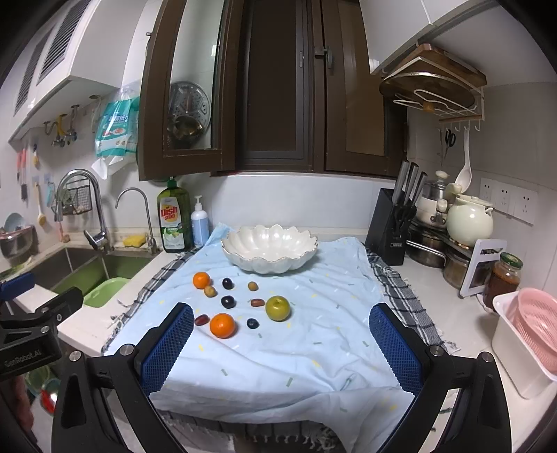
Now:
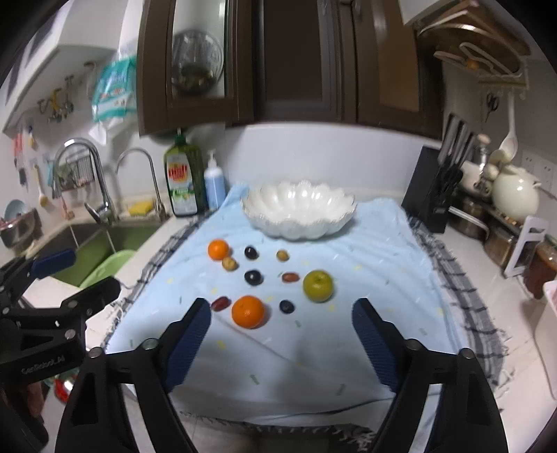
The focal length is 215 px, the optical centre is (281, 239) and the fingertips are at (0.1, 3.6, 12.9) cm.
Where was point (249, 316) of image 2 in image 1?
[222, 327]
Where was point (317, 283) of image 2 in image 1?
[276, 305]
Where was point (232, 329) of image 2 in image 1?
[209, 337]
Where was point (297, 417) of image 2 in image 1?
[261, 412]
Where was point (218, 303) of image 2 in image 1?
[199, 319]
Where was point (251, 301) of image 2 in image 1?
[224, 317]
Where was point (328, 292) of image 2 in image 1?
[285, 313]
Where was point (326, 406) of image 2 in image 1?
[281, 398]
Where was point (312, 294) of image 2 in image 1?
[272, 314]
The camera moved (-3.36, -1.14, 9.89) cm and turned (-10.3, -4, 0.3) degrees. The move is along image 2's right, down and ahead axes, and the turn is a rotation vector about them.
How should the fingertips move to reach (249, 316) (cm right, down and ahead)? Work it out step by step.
Match in image 1: (222, 327)
Lens distortion: too large to triangulate
Depth by eye ≈ 26.5 cm
Right of the camera ≈ -4.1 cm
Down from the camera ≈ 9.9 cm
Offset = (right, down, depth) − fingertips = (-4.1, 9.9, 26.5) − (0.1, 3.6, 12.9) = (-4.2, 6.3, 13.6) cm
Between the fingers? no
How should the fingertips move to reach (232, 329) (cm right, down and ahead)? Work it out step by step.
Match in image 1: (209, 337)
Lens distortion: too large to triangulate
Depth by eye ≈ 26.8 cm
Right of the camera ≈ -6.6 cm
Down from the camera ≈ 12.2 cm
Offset = (right, down, depth) − fingertips = (-6.6, 12.2, 26.8) − (0.1, 3.6, 12.9) = (-6.7, 8.6, 13.9) cm
Between the fingers? no
